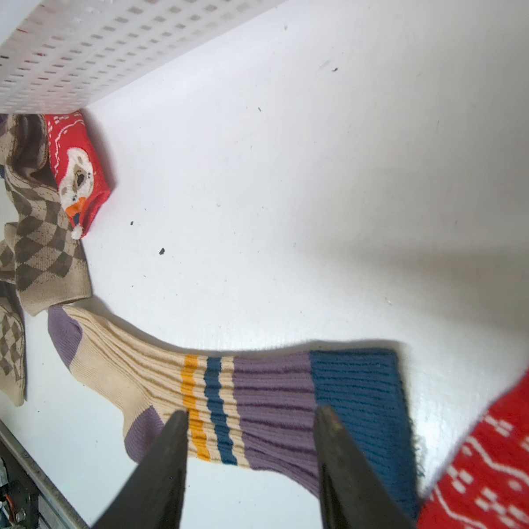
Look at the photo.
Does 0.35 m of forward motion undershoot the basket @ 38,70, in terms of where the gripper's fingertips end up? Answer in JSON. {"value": false}
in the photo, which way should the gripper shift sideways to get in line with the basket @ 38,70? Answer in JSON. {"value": "left"}
